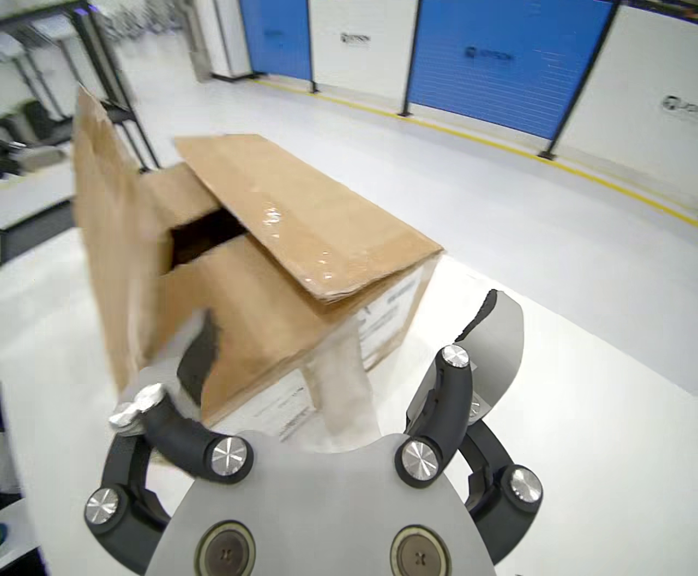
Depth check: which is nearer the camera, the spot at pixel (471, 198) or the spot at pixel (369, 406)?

spot at pixel (369, 406)

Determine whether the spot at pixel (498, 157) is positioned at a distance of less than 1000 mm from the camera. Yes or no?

no

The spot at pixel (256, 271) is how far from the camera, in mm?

210

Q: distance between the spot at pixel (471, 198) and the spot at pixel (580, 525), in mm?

1842

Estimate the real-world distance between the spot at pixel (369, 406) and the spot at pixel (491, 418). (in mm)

133

